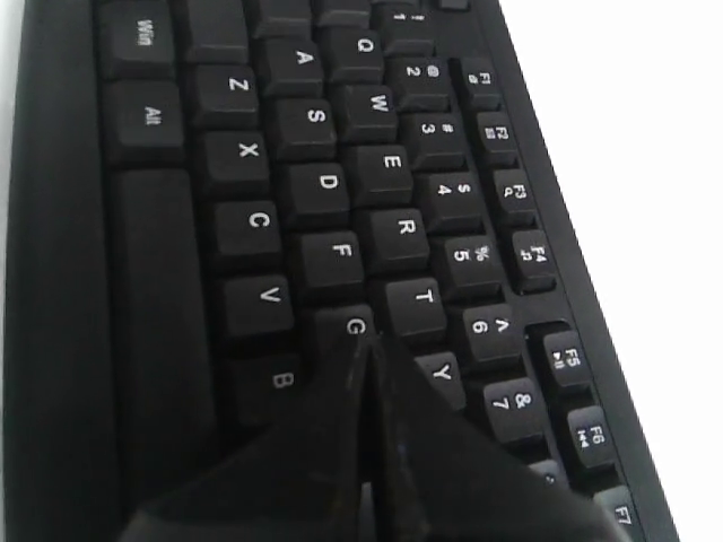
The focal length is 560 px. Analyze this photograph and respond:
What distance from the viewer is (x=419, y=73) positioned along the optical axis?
0.526 feet

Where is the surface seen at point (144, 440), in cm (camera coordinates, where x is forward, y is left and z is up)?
(10.8, 4.2, -3.7)

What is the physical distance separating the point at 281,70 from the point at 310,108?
0.01m

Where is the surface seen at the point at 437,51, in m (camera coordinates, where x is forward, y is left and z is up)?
(0.169, -0.023, 0.060)

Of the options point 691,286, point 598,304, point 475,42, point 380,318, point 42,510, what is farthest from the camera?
point 691,286

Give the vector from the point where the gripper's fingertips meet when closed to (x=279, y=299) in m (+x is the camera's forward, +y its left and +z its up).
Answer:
(0.005, 0.020, 0.022)

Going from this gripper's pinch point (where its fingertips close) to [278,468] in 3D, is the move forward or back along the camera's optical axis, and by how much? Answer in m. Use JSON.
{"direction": "back", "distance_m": 0.054}

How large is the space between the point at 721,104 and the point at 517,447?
19.2 centimetres

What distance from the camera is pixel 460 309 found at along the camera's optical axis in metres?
0.14

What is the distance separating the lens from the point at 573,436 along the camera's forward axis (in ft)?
0.44

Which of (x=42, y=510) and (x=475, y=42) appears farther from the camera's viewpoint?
(x=475, y=42)

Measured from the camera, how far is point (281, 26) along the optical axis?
0.497 feet

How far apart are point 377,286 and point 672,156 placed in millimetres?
149

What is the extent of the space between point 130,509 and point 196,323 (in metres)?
0.04

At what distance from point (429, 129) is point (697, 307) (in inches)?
4.63

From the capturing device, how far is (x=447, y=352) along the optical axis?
133mm

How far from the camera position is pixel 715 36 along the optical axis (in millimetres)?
254

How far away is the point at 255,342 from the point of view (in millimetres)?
121

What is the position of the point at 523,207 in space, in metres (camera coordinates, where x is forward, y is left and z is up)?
(0.154, -0.045, 0.011)

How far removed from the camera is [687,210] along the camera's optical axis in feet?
0.69

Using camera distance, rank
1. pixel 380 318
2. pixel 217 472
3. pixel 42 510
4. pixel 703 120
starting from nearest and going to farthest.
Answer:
pixel 217 472
pixel 42 510
pixel 380 318
pixel 703 120

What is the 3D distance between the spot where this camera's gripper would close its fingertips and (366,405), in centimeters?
2.1

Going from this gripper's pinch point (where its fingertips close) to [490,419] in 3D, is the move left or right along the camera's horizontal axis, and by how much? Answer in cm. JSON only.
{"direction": "right", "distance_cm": 2.8}

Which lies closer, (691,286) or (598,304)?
(598,304)

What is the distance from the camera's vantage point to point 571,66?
0.22 m

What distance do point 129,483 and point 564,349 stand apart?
0.10 metres
